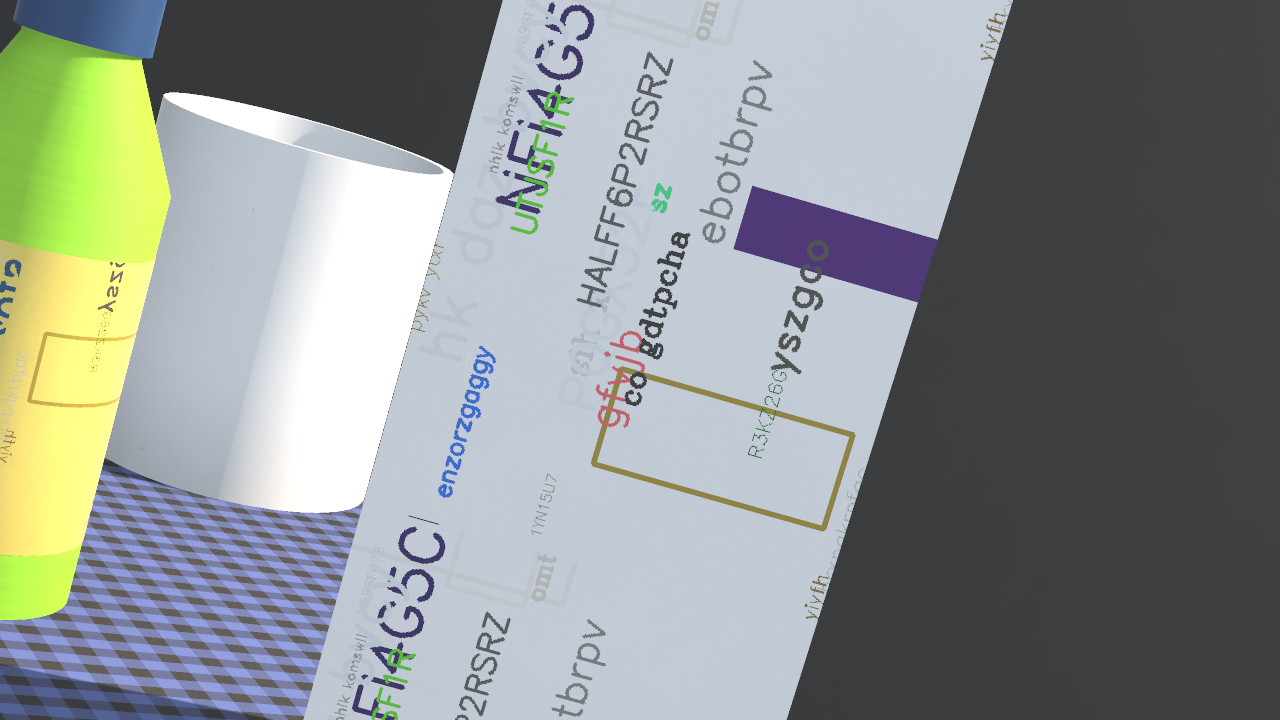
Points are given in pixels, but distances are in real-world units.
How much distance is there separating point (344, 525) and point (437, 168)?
0.367ft

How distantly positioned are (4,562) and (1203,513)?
236.7 centimetres

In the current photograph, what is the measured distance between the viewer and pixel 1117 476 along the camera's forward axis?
2718 mm

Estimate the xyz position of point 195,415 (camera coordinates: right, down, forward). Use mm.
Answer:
(-124, 15, 607)

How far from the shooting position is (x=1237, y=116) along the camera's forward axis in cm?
264.5

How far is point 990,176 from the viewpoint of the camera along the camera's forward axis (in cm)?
276.4

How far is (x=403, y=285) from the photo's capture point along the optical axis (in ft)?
2.052

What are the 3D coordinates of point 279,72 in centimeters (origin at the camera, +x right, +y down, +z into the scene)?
(-52.3, -41.7, 315.9)

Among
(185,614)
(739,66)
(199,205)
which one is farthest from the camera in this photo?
(199,205)

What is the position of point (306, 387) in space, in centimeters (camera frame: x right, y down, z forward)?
(-9.4, 0.8, 61.1)

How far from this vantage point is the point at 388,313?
2.044 ft

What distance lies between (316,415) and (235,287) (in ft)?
0.143

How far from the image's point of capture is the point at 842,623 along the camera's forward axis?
2.863 m

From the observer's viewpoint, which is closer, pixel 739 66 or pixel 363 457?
pixel 739 66

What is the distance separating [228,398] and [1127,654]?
226.5 centimetres

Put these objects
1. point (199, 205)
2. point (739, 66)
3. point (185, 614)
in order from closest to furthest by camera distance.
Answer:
point (739, 66) → point (185, 614) → point (199, 205)

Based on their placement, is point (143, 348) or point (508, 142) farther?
point (143, 348)

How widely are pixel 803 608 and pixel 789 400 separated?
0.095 ft

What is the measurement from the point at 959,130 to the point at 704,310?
0.041m

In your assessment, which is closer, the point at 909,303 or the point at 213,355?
the point at 909,303

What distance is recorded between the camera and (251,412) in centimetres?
60.7

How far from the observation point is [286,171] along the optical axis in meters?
0.595

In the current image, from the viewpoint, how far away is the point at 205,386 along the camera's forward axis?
0.605 meters
